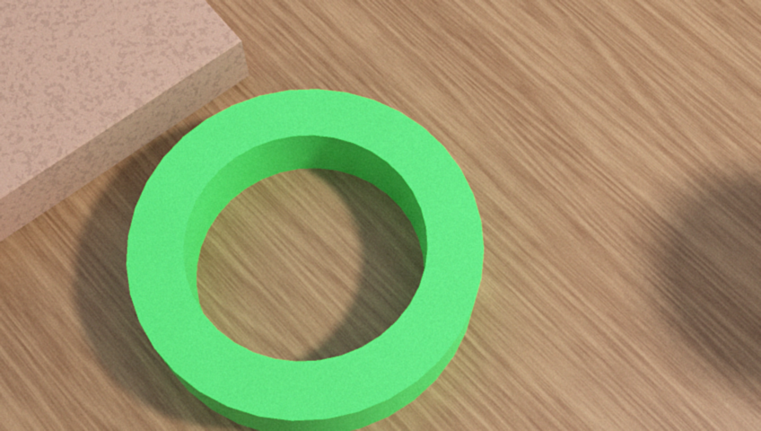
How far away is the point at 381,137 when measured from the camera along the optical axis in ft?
1.05

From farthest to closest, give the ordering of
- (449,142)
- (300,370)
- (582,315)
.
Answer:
(449,142) → (582,315) → (300,370)

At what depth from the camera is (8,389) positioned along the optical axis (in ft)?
1.01

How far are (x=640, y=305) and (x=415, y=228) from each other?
0.08 m

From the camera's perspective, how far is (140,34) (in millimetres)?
336

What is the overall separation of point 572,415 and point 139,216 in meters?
0.15

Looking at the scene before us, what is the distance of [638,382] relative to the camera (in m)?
0.31

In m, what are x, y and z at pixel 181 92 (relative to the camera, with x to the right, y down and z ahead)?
(-0.068, -0.042, 0.335)

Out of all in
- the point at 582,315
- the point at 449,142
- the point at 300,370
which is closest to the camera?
the point at 300,370

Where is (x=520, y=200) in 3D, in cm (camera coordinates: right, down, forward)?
(4.8, -0.5, 33.7)

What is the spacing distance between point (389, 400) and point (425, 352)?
1.8cm

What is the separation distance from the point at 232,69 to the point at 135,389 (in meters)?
0.12

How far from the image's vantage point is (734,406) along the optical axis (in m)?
0.31

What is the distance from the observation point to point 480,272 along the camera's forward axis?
0.986ft

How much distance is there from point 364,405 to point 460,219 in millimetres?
66

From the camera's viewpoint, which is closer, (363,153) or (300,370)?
(300,370)

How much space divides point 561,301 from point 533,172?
4.8 centimetres

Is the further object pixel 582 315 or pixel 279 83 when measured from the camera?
pixel 279 83

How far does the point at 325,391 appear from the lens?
0.28 meters

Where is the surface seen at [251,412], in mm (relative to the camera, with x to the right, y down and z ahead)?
(-37, 57, 283)

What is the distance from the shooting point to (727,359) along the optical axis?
31.4 cm

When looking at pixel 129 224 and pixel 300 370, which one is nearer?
pixel 300 370

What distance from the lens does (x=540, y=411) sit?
0.31m
